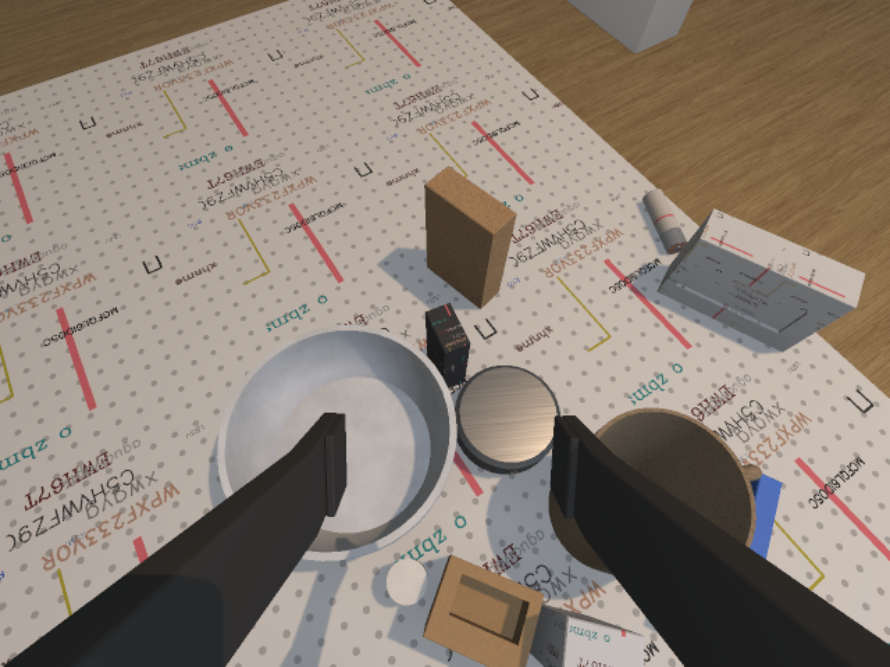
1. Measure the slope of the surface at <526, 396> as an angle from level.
0 deg
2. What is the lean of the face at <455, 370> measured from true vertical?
0 deg
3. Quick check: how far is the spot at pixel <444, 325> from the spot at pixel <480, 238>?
3 inches
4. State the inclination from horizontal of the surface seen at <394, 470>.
0 deg
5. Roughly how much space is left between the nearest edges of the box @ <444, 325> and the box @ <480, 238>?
2 inches
